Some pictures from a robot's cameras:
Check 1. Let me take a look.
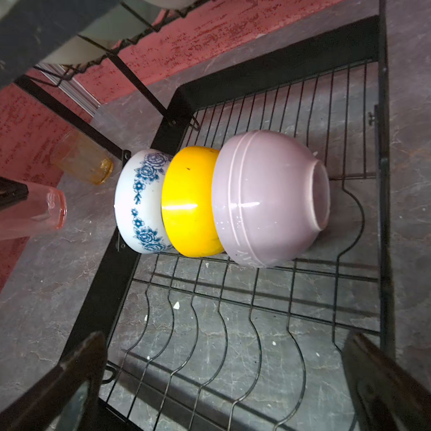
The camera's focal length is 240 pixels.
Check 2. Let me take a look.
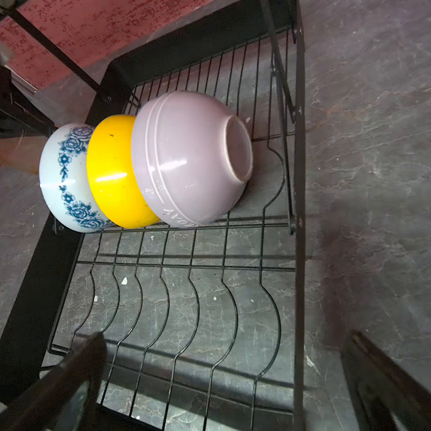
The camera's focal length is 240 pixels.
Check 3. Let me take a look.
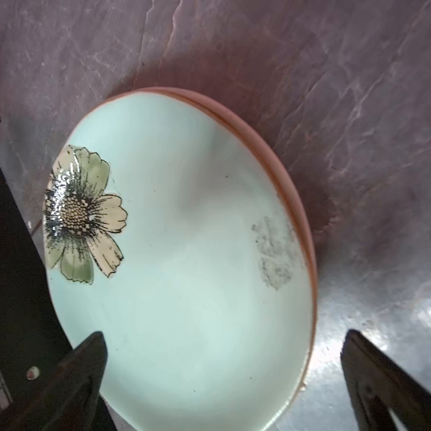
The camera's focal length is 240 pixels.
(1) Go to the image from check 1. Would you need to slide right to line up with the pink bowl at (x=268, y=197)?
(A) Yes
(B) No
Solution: (A) Yes
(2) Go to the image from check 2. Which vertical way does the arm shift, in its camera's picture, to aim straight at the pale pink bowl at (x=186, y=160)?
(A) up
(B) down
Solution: (A) up
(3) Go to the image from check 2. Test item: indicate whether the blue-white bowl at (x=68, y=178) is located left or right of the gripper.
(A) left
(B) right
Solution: (A) left
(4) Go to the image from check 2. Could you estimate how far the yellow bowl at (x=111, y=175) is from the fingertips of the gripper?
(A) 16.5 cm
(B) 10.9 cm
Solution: (A) 16.5 cm
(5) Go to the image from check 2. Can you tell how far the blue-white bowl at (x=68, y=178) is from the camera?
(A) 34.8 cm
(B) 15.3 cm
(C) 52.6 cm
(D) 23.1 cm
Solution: (D) 23.1 cm
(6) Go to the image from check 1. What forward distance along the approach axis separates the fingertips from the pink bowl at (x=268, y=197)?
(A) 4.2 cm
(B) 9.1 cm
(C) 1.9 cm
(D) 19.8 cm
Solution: (B) 9.1 cm
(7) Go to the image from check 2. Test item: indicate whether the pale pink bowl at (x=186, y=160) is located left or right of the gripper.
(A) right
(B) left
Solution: (B) left
